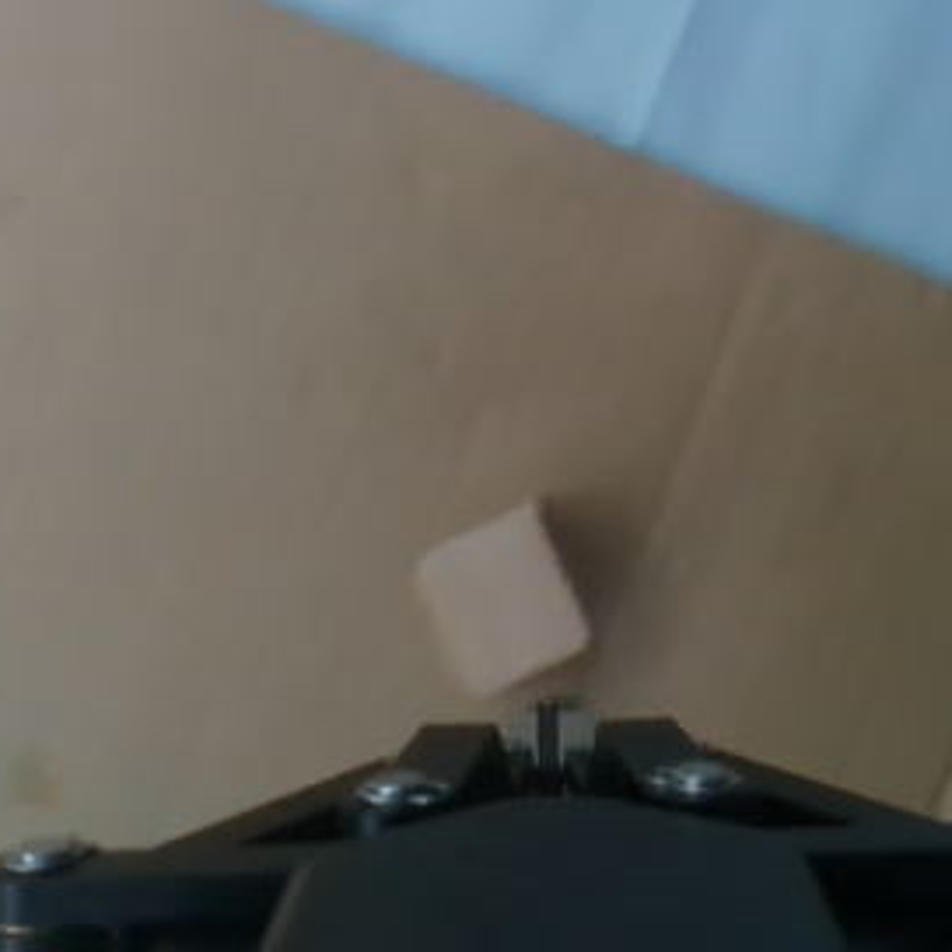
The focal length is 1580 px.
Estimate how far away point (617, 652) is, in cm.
36.1
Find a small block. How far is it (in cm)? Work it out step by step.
Location: (491, 586)
Endpoints: (470, 535), (533, 675)
Apparent size = sqrt((533 - 470)^2 + (675 - 535)^2) = 154 px
True size: about 3.3 cm
Distance from the camera = focal length * true size / apparent size = 1580 * 3.3 / 154 = 33.9 cm
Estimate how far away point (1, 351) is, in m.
0.359
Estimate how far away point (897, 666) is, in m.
0.361
